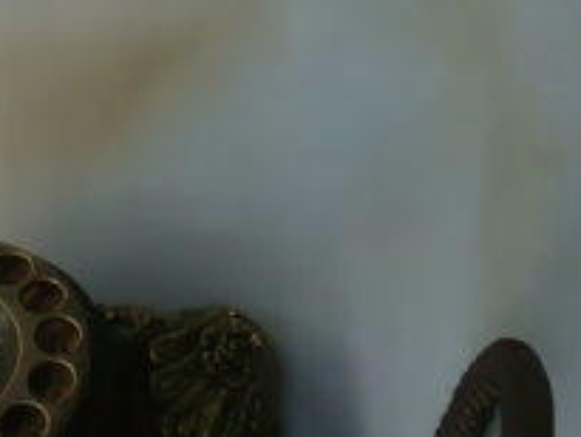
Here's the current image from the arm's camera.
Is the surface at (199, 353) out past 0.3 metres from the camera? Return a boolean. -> true
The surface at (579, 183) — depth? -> approximately 0.428 metres
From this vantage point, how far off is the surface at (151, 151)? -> approximately 0.422 metres
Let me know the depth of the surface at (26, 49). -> approximately 0.417 metres
